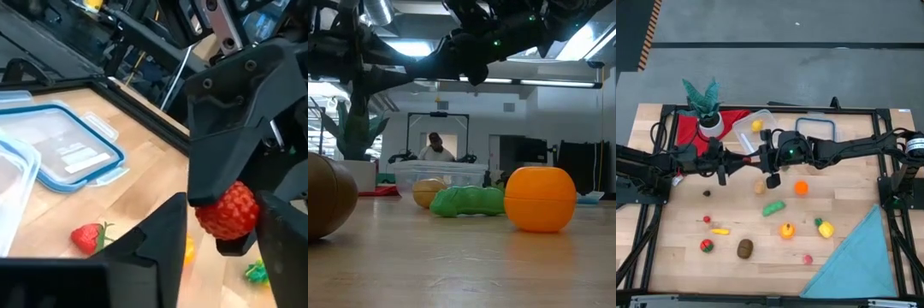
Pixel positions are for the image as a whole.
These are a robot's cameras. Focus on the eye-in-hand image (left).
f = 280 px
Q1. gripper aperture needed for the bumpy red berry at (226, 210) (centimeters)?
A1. 2.1 cm

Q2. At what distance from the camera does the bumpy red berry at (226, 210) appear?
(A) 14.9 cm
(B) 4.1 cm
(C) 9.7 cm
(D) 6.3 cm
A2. C

